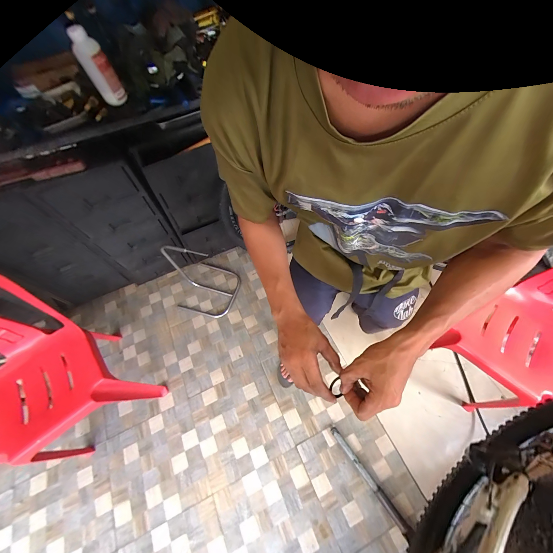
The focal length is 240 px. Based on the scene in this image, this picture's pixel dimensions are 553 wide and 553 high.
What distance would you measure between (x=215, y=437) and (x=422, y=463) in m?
0.923

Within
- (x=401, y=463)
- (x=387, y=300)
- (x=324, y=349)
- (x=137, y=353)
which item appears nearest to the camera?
(x=324, y=349)

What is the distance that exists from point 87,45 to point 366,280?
3.256 feet

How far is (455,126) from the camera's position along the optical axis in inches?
6.87

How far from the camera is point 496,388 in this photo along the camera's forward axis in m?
1.122

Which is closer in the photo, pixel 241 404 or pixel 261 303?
pixel 241 404

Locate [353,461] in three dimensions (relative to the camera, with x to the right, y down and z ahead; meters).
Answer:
(0.333, 0.800, 1.032)

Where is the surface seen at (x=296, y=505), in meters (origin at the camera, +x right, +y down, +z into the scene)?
(0.084, 0.955, 0.996)

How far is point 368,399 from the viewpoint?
0.340 meters

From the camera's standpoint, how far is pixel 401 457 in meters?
1.055

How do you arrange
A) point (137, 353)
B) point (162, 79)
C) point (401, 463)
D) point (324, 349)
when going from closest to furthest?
point (324, 349)
point (162, 79)
point (401, 463)
point (137, 353)

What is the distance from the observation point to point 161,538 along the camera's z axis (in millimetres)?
956

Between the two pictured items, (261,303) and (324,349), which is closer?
(324,349)

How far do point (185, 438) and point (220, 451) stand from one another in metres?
0.179

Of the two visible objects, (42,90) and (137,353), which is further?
(137,353)

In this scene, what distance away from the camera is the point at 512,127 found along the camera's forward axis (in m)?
0.166

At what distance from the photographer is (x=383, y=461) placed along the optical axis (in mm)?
1043

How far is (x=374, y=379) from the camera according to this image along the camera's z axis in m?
0.341

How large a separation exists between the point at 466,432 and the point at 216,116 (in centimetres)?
152.9

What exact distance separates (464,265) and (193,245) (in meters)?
1.291

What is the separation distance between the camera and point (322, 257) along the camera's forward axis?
555 millimetres

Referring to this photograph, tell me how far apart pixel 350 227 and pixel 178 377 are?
125.3 cm

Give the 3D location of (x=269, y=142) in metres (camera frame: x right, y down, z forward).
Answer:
(-0.007, -0.140, 0.250)
